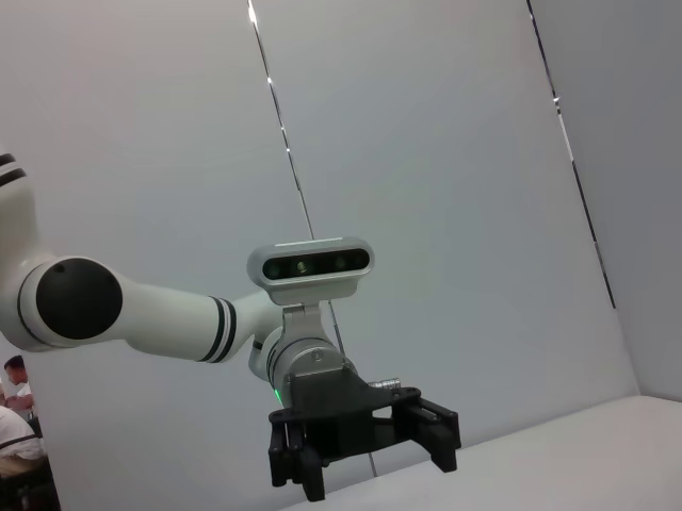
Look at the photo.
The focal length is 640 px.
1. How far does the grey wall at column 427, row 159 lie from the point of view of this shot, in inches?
36.6 inches.
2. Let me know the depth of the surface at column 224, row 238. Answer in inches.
35.3 inches.
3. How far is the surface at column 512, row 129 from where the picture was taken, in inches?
37.2 inches.
